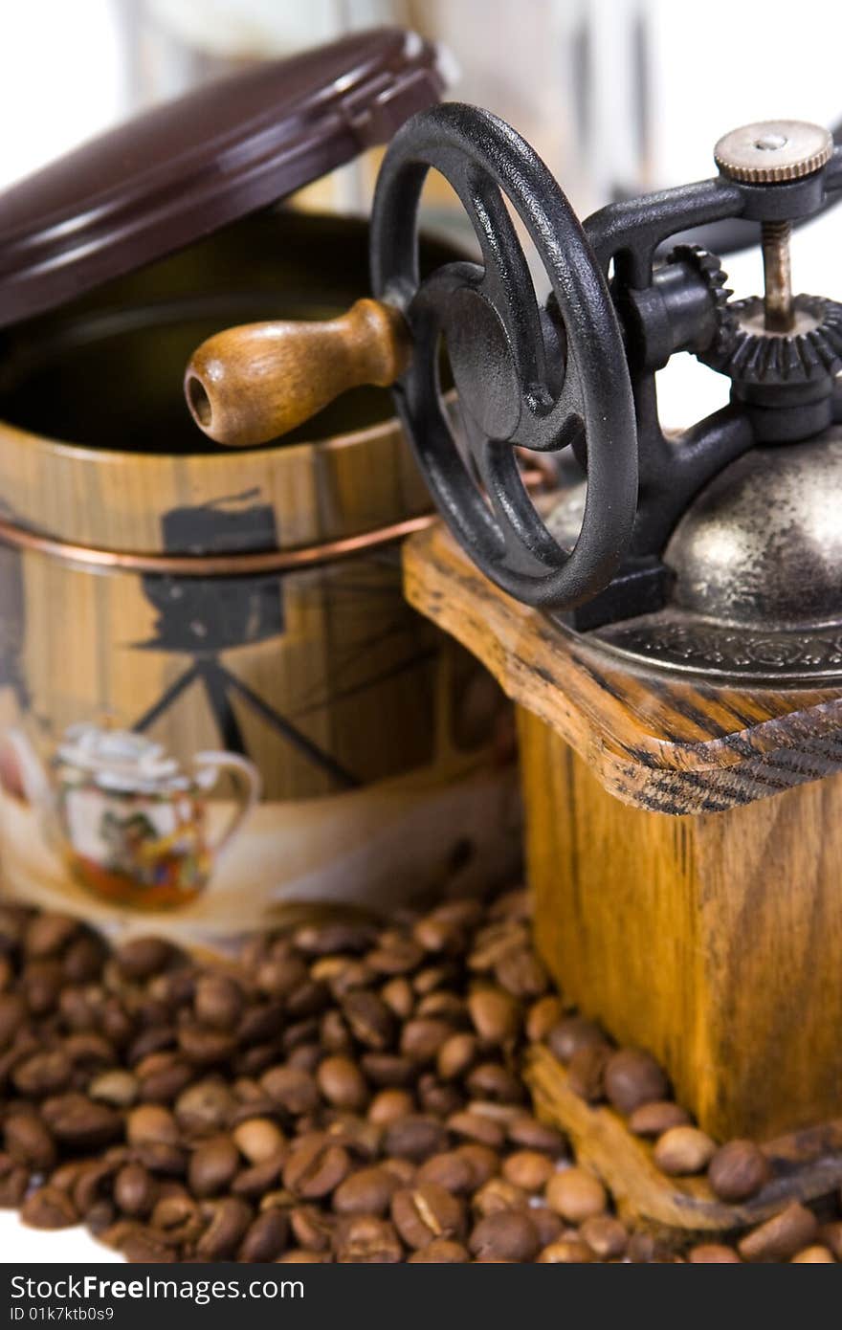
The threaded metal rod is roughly 0.5 centimetres across.
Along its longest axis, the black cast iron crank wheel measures 8.7 centimetres.
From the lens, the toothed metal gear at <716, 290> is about 51.0 centimetres away.
